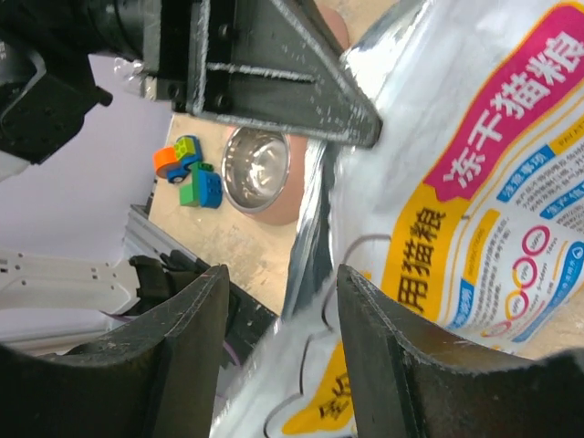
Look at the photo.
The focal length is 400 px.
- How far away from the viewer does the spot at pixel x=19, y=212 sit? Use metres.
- 0.714 m
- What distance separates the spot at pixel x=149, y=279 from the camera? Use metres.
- 0.576 m
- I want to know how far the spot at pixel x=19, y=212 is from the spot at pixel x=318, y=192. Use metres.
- 0.746 m
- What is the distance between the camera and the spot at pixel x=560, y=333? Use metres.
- 0.347 m
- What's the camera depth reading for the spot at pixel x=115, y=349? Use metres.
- 0.068 m
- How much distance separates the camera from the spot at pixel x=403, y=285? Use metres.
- 0.188 m
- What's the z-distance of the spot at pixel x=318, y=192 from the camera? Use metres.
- 0.173 m
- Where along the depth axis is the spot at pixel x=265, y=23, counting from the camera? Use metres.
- 0.169 m
